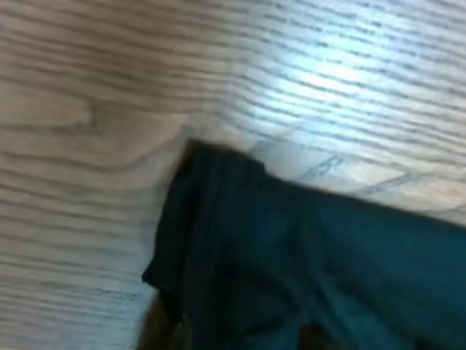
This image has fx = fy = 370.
The gripper's remaining advance to be level with the dark cloth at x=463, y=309 is 0.07 m.
From the hand's current position, the dark cloth is to the right.
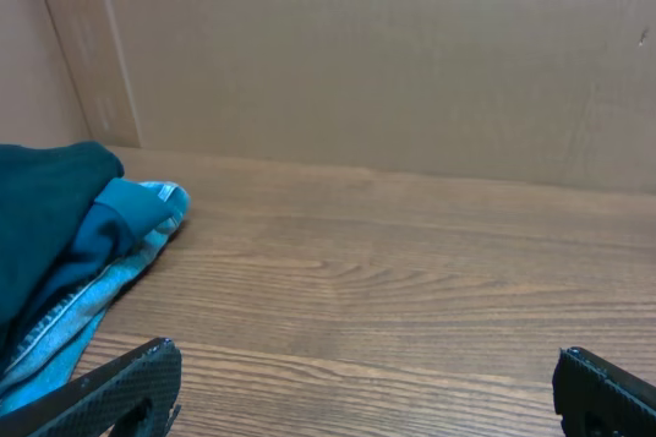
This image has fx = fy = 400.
The gripper's remaining advance to be level with the fabric at x=42, y=185 is 0.19 m.
From the hand's current position, the fabric at x=42, y=185 is to the left.
